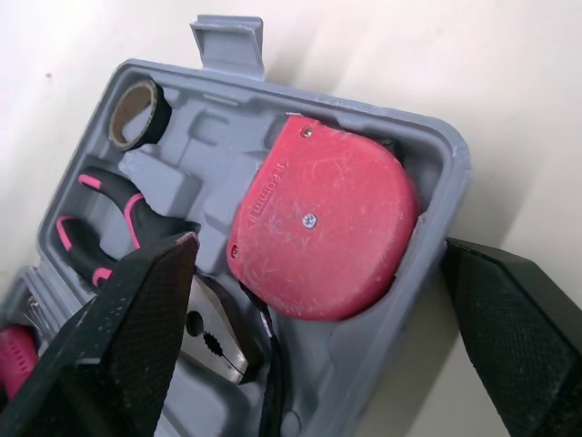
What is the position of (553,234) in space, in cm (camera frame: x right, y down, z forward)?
(6.1, 0.2, 8.1)

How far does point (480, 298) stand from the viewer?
7.4cm

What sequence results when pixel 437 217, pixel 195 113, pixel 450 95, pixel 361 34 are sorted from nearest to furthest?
1. pixel 437 217
2. pixel 450 95
3. pixel 361 34
4. pixel 195 113

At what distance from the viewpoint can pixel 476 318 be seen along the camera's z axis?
0.246 feet

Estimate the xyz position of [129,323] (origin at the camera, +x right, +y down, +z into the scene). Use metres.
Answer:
(-0.028, 0.017, 0.062)

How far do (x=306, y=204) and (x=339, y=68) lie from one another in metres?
0.06

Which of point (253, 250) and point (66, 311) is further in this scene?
point (66, 311)

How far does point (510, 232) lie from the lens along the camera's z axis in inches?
3.36

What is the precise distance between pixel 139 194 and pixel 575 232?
0.507 ft

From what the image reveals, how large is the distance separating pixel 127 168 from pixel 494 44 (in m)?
0.16

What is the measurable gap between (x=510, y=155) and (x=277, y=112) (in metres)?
0.07

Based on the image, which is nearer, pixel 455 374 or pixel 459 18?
pixel 455 374

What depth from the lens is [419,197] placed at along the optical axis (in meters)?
0.09

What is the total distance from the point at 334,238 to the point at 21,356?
19.7 centimetres

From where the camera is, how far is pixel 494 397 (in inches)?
2.93

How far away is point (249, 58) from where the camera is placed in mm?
126

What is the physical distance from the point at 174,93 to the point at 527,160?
0.14 metres

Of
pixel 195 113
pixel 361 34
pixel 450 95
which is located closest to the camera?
pixel 450 95

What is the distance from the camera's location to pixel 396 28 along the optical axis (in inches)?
4.64

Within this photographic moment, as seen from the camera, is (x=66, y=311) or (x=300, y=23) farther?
(x=66, y=311)

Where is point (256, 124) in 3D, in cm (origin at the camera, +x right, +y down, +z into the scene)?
(-1.2, -3.6, 12.9)

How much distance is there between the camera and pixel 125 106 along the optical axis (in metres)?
0.19

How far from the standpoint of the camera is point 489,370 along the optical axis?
7.4 cm
